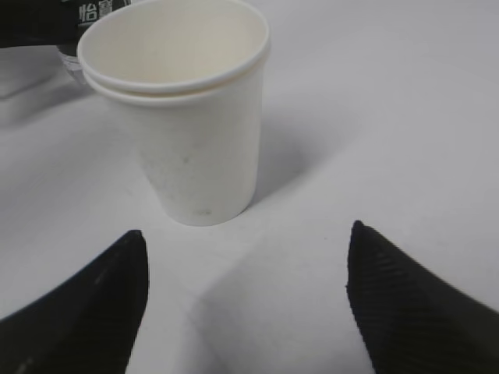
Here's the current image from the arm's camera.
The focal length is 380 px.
Operator: In the image from the wrist camera, what shift lines the gripper up on the cup at pixel <183, 117>? In inches, please. Answer in a sentence.
Robot: The alignment correction needed for the cup at pixel <183, 117> in the gripper's frame is 0.8 inches to the left and 1.5 inches up.
Operator: Given the gripper's current pointing direction, how far ahead of the fingertips is the cup at pixel <183, 117>? In inches, please. Answer in a sentence.
Robot: Measured along the approach axis, the fingertips are short of the cup at pixel <183, 117> by 1.0 inches.
